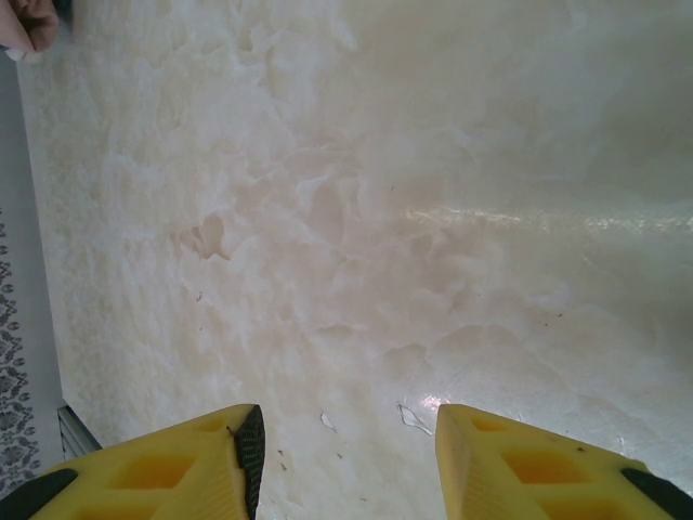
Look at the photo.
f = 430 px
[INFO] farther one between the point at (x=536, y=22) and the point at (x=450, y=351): point at (x=450, y=351)
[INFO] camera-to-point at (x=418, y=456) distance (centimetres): 16.3
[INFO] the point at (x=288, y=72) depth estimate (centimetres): 18.5
